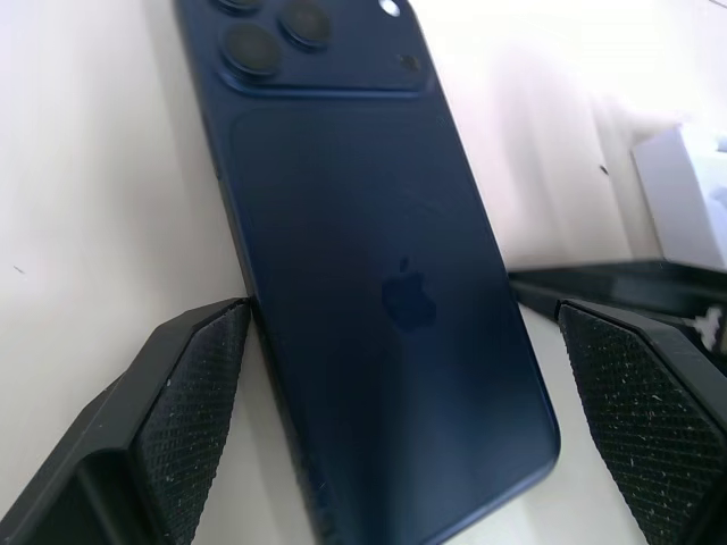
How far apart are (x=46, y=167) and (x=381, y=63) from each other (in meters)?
0.085

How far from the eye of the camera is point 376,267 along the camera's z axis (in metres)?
0.105

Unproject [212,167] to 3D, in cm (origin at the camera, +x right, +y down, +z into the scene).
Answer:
(-3.5, -2.5, 10.4)

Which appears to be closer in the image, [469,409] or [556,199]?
[469,409]

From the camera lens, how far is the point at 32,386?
8.5 centimetres

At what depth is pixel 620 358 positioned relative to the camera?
0.254ft

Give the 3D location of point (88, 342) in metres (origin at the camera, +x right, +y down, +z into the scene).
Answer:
(-0.056, 0.014, 0.090)

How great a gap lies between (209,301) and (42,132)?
0.170 feet

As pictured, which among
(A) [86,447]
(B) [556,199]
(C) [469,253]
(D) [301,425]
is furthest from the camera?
(B) [556,199]

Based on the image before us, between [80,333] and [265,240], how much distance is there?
0.042m

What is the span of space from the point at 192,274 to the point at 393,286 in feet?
0.150

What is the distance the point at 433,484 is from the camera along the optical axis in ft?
0.320

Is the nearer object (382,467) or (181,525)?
(181,525)

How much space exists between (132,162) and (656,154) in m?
0.208

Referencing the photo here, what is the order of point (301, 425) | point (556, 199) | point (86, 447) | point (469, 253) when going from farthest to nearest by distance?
1. point (556, 199)
2. point (469, 253)
3. point (301, 425)
4. point (86, 447)

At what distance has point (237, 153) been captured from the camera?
9.8 cm

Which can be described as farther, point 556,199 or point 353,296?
point 556,199

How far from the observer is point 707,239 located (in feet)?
0.592

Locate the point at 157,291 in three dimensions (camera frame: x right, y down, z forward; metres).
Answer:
(-0.044, 0.004, 0.096)

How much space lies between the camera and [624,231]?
18.9cm

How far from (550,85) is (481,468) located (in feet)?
0.534

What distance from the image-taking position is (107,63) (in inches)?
4.05

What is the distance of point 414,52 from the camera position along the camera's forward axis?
0.129 meters
